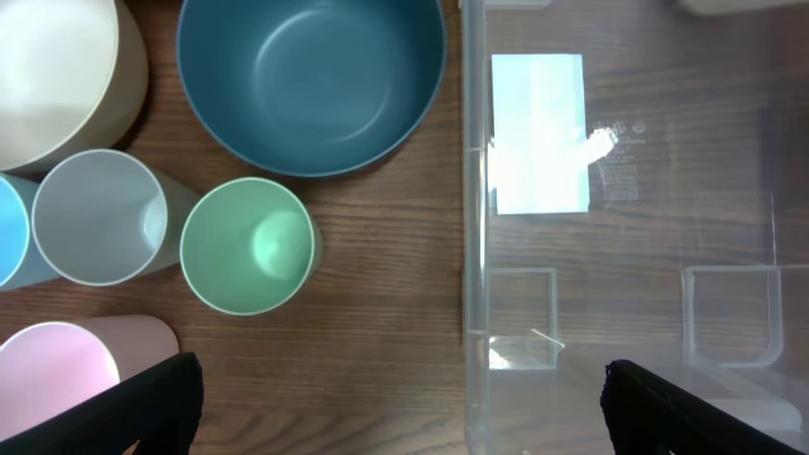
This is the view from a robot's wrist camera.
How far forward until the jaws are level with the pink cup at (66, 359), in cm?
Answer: That'd be 13.2 cm.
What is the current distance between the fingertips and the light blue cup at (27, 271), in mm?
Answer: Around 260 mm, I'd say.
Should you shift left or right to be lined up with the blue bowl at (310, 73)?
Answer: Looks like left.
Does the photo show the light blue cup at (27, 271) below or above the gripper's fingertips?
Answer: In the photo, the light blue cup at (27, 271) is above the gripper's fingertips.
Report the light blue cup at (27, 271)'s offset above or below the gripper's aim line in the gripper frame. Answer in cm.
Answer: Shift 5.3 cm down.
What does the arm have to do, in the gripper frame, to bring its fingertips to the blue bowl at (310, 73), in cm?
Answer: Move the gripper 7.5 cm left, 4.1 cm up and 26.6 cm forward.
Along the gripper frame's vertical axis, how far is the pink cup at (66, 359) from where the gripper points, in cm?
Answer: For the arm to point straight at the pink cup at (66, 359), its up/down shift in the end effector's frame is 12.3 cm down.
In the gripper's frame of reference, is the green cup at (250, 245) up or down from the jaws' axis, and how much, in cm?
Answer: The gripper's vertical error to the green cup at (250, 245), expressed in its own frame, is 7.4 cm down.
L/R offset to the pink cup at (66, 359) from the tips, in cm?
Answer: 22.5 cm left or so.
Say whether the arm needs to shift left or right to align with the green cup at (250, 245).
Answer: The green cup at (250, 245)? left.
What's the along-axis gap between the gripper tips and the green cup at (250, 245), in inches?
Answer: The green cup at (250, 245) is 7.8 in ahead.
